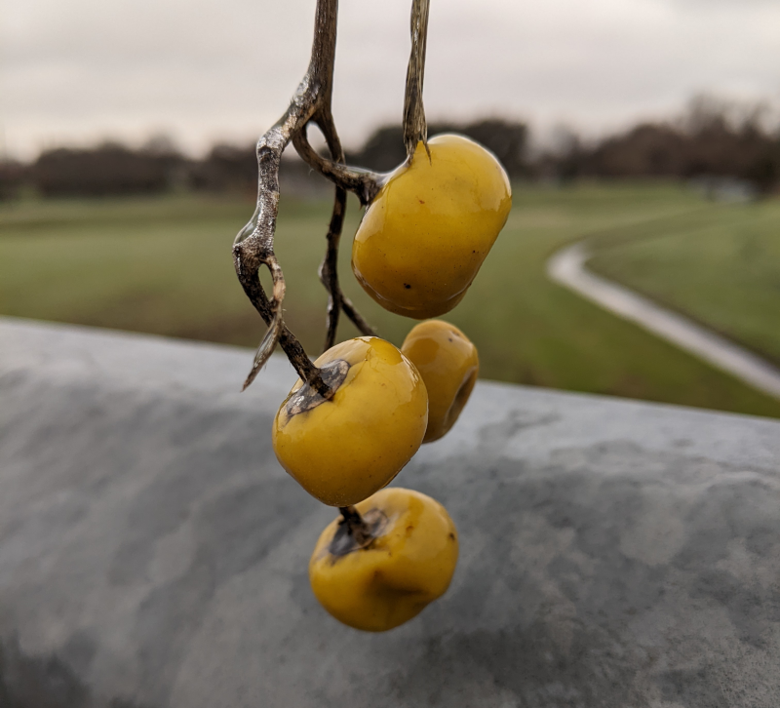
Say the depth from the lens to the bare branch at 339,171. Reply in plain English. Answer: The bare branch at 339,171 sits about 2.3 inches away.
